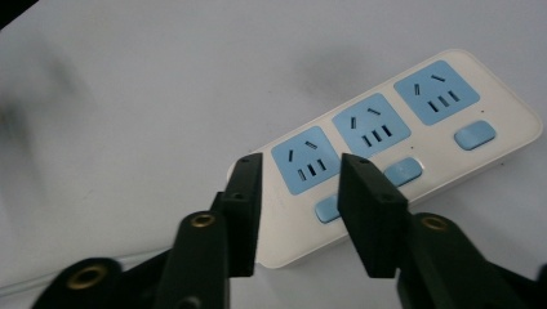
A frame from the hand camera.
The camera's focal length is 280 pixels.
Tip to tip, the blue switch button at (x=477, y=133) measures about 1.8 centimetres.
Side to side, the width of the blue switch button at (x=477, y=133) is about 1.1 centimetres.
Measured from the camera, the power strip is 15.4 centimetres away.
